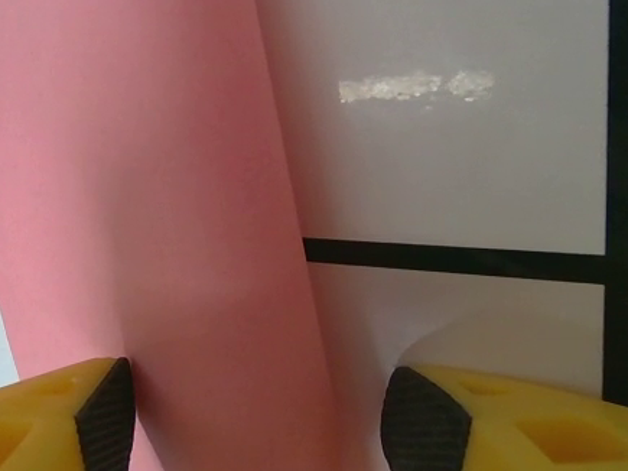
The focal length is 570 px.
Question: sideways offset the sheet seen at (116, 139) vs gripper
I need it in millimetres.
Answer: 23 mm to the left

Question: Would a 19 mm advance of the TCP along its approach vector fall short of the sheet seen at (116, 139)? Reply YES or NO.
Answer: NO

